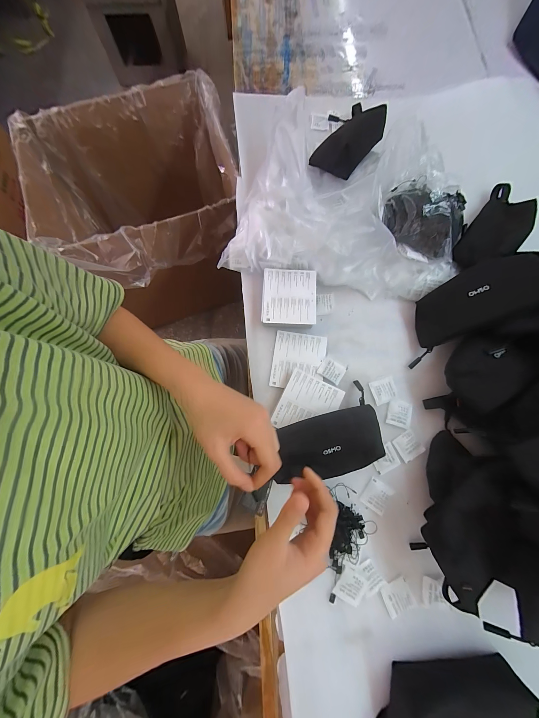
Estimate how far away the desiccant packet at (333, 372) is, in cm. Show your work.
Opposite edges: (320, 364), (343, 377)
Physical span: about 4.5 cm
Span in the image = sqrt((343 - 320)^2 + (377 - 364)^2) = 26 px
Focal length: about 250 px
Distance from the camera = focal length * physical span / span in the image = 250 * 4.5 / 26 = 43.3 cm
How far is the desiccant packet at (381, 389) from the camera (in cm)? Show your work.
Opposite edges: (379, 378), (388, 402)
Physical span: about 4.3 cm
Span in the image = sqrt((388 - 379)^2 + (402 - 378)^2) = 26 px
Distance from the camera = focal length * physical span / span in the image = 250 * 4.3 / 26 = 41.3 cm
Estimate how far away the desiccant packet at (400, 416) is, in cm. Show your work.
Opposite edges: (402, 400), (397, 427)
Physical span: about 4.5 cm
Span in the image = sqrt((402 - 397)^2 + (427 - 400)^2) = 27 px
Distance from the camera = focal length * physical span / span in the image = 250 * 4.5 / 27 = 41.7 cm
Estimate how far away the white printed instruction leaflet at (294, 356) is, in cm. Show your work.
Opposite edges: (291, 332), (283, 389)
Physical span: about 10.0 cm
Span in the image = sqrt((291 - 283)^2 + (389 - 332)^2) = 58 px
Distance from the camera = focal length * physical span / span in the image = 250 * 10.0 / 58 = 43.1 cm
